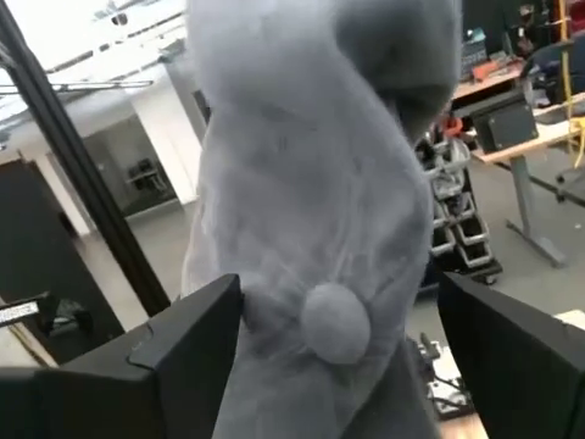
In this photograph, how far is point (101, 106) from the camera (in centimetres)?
509.2

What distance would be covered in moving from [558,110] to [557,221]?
0.873 meters

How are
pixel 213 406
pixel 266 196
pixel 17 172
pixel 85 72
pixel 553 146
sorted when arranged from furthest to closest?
pixel 85 72 > pixel 17 172 > pixel 553 146 > pixel 266 196 > pixel 213 406

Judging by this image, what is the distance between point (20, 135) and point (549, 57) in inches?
201.77

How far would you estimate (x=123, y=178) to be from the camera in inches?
207.93

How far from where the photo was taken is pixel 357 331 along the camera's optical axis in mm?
101

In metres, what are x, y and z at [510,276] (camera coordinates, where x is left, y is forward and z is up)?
(-1.413, 2.512, -0.368)

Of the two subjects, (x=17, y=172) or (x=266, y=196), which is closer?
(x=266, y=196)

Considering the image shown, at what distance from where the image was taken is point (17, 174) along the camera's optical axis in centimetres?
275.1

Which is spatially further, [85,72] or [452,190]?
[85,72]

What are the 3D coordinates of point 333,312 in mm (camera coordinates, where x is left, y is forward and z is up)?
(-11, 101, -24)

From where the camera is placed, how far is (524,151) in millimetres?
2252

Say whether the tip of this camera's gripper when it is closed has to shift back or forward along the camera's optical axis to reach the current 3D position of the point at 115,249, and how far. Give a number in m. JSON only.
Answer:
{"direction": "forward", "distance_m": 0.521}

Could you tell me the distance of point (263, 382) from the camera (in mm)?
113

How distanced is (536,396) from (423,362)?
0.876 meters

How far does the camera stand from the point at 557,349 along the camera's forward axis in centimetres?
6.2

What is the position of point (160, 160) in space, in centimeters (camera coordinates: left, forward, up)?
(177.0, 530.6, 79.1)

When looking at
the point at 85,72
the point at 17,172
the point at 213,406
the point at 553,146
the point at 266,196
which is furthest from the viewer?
the point at 85,72

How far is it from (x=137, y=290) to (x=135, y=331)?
0.631 metres

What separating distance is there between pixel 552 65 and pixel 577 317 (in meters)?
2.929

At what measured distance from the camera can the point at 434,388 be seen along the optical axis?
782 mm

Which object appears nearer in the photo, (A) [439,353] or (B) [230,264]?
(B) [230,264]

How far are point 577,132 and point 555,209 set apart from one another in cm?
109.5

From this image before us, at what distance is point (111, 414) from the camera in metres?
0.048

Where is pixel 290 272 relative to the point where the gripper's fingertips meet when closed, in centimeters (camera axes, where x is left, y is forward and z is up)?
(1.3, 0.1, 0.5)

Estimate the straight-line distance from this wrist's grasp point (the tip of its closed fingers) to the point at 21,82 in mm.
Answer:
624

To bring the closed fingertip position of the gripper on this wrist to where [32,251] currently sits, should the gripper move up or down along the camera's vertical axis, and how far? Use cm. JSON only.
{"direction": "down", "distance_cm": 19.9}
